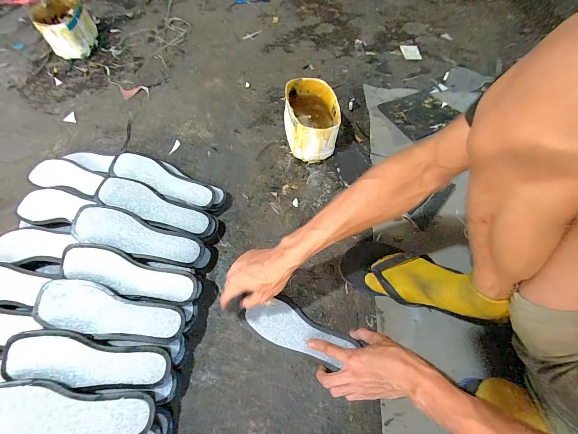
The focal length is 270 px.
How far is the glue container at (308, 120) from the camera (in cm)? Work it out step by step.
Edges: (310, 77), (310, 163)
Real span ≈ 22.6 cm
Apparent span = 163 − 77 = 86 px
Distance = focal length × real span / apparent span = 270 × 22.6 / 86 = 71.0 cm
